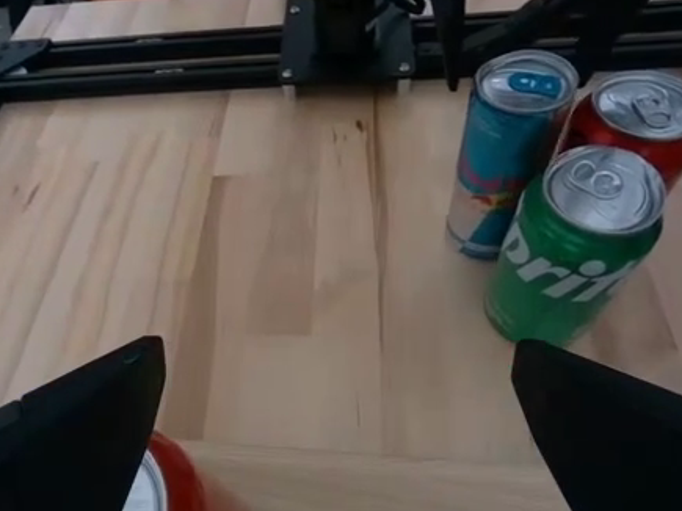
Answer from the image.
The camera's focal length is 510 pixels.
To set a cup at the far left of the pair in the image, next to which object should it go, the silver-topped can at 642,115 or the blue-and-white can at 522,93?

The blue-and-white can.

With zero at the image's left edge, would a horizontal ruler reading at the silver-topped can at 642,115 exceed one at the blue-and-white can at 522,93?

Yes.

